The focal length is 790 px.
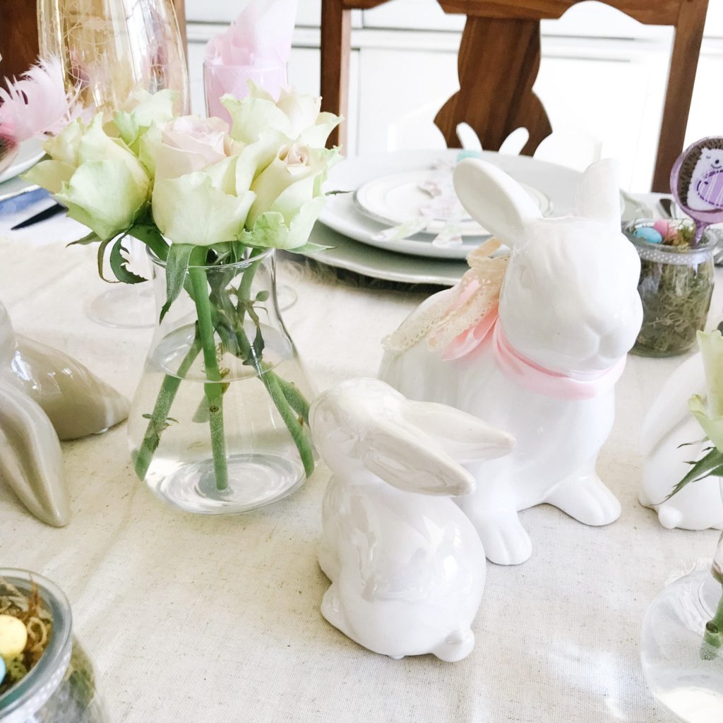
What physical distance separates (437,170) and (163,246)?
0.61 metres

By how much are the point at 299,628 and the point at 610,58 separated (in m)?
1.82

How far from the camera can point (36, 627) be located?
317 mm

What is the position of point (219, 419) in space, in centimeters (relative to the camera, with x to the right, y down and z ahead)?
(-9, 4, 52)

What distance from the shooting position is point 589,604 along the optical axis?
1.58ft

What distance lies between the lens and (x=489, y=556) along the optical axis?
508 millimetres

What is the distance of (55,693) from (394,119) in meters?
1.91

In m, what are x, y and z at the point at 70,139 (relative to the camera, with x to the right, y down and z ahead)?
(-0.15, -0.12, 0.41)

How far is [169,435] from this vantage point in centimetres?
53

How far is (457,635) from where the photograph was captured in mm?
433

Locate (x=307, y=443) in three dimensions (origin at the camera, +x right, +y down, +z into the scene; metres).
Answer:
(-0.04, 0.06, 0.55)

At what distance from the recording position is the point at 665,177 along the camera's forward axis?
1110 millimetres

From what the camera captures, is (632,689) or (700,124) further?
(700,124)

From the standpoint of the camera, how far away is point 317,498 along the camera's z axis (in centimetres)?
57

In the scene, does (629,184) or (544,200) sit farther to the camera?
(629,184)

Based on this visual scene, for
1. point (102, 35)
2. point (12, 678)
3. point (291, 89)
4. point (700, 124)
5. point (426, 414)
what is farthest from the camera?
point (700, 124)

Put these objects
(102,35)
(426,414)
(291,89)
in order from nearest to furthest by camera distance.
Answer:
(426,414), (291,89), (102,35)

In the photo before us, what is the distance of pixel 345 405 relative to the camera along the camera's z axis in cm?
41

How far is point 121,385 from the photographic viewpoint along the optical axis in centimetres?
70

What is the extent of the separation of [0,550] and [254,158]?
31cm

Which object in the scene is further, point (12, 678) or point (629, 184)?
point (629, 184)

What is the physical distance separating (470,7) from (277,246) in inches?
32.8

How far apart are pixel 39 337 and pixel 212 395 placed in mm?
334
